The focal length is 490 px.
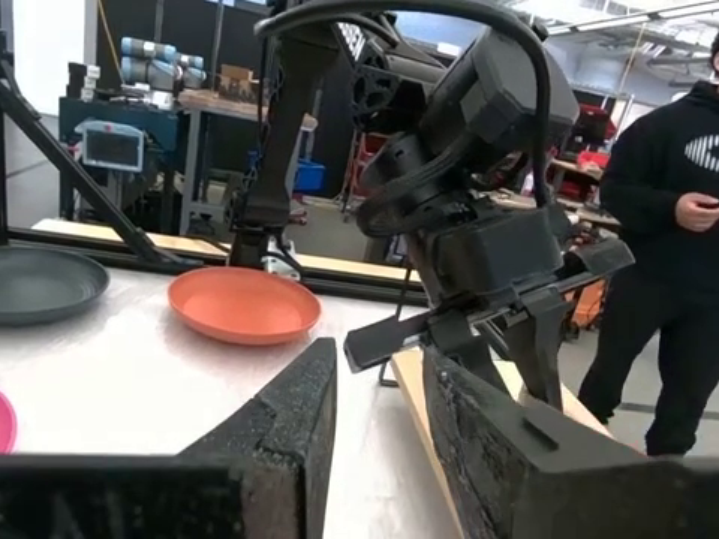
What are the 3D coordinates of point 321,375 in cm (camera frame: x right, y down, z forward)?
(-0.7, 1.8, 8.4)

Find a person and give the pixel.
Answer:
[706,225]

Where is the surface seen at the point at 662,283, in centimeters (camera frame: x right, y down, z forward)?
(84.0, 4.0, 140.5)

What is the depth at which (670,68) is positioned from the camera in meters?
4.681

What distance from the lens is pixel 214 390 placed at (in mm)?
465

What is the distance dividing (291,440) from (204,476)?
2.8 cm

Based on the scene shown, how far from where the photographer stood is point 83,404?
1.319ft

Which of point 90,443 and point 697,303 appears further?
point 697,303

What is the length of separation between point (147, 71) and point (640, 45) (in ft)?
14.235

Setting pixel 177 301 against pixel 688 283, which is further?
pixel 688 283

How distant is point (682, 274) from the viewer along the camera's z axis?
137.0cm

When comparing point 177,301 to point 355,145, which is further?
point 355,145

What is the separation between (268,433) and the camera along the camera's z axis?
0.207 feet

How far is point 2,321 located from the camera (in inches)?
18.16

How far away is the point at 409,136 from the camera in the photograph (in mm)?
306

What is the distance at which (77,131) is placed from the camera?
221.5 cm

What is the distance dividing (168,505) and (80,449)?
15.77 inches

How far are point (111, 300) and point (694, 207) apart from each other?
1.309 m
